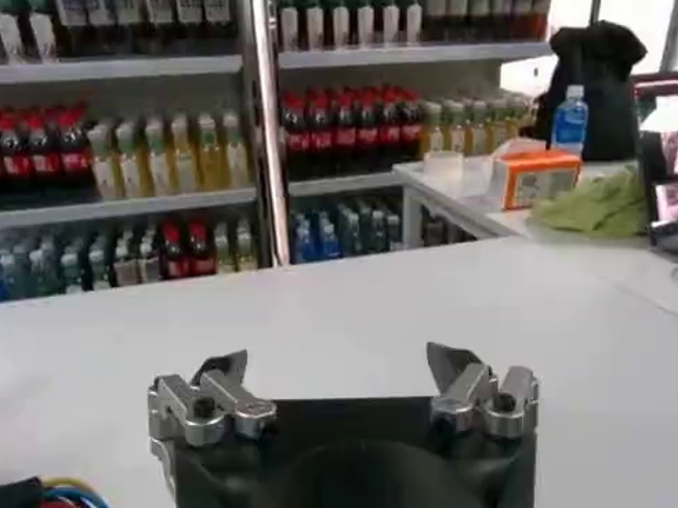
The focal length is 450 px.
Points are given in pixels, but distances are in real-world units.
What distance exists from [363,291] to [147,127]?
94.7cm

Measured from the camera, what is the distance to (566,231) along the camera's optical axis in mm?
745

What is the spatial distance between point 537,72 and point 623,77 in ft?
1.215

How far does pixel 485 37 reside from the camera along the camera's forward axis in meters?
1.426

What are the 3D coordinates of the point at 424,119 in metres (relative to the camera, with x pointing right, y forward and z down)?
(0.269, 1.432, -0.423)

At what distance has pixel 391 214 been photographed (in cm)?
153.0

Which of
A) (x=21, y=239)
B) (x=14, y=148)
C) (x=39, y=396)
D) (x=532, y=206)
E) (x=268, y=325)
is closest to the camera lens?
(x=39, y=396)

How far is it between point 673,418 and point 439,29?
1.305 metres

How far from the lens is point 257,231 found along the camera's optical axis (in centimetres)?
144.0

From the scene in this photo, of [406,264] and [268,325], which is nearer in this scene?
[268,325]

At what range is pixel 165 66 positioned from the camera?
3.804 feet

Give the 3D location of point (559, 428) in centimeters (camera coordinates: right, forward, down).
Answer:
(17.2, 35.2, 13.6)

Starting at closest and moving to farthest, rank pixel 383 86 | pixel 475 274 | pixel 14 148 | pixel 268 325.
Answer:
pixel 268 325 < pixel 475 274 < pixel 14 148 < pixel 383 86

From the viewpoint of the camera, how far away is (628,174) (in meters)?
0.728

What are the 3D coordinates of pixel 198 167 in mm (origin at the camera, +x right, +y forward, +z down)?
(-405, 1284, -247)

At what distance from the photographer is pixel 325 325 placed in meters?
0.493

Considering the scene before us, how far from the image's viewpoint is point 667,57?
239.6 cm

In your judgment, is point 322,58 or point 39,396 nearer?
point 39,396

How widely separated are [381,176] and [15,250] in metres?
1.097

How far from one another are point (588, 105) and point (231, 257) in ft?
3.537

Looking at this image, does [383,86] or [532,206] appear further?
[383,86]

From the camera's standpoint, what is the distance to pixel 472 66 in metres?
1.755

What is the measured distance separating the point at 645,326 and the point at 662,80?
0.424 metres
